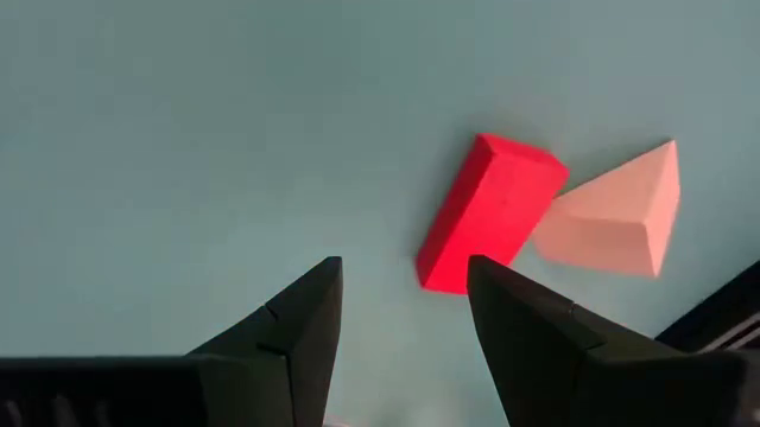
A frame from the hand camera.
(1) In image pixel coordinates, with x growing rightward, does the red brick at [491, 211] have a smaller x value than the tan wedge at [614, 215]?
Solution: yes
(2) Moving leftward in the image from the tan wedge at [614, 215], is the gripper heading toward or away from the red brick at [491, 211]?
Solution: toward
